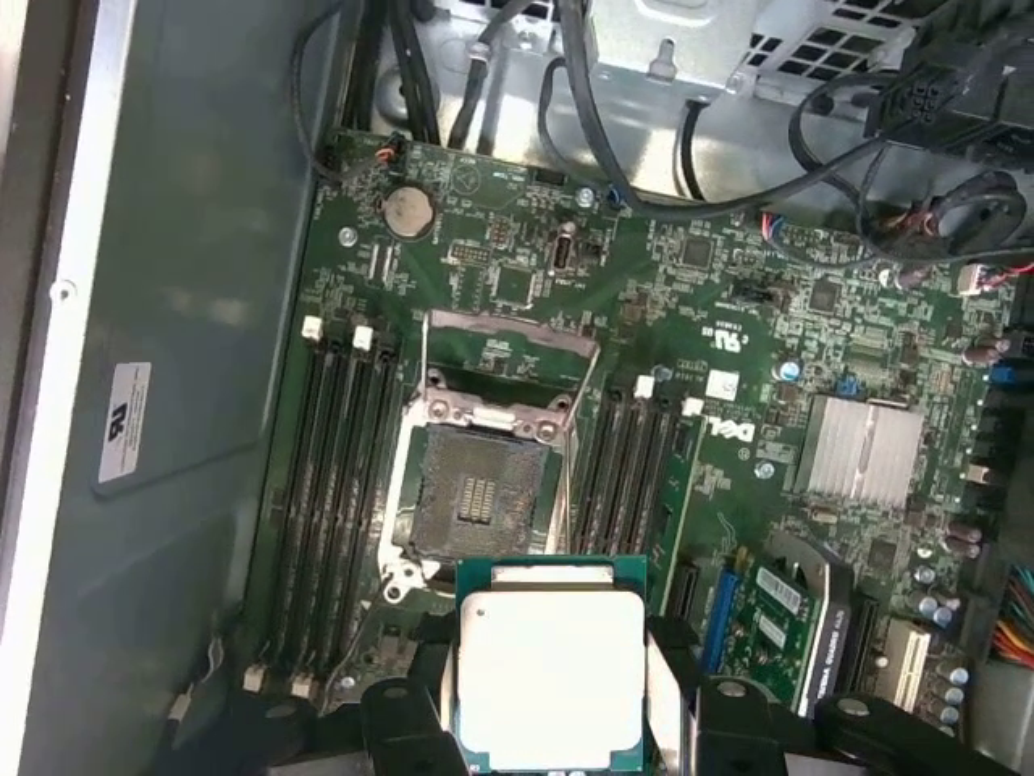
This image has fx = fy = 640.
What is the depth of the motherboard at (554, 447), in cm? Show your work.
Physical size: about 30.6 cm
Endpoints: (277, 413), (961, 497)
Size in the image = sqrt((961 - 277)^2 + (497 - 413)^2) = 689 px
Depth = focal length * physical size / size in the image = 640 * 30.6 / 689 = 28.4 cm
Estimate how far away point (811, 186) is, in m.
0.286
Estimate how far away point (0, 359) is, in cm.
12.1
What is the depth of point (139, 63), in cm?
13.2
